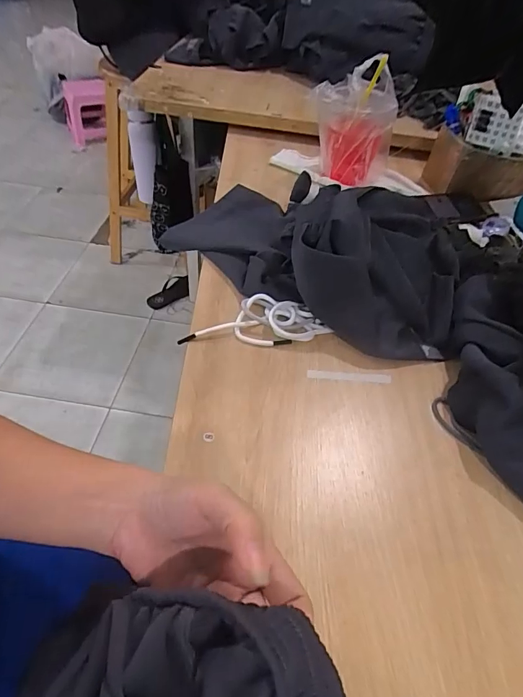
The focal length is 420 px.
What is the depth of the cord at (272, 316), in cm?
52.5
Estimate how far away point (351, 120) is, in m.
0.691
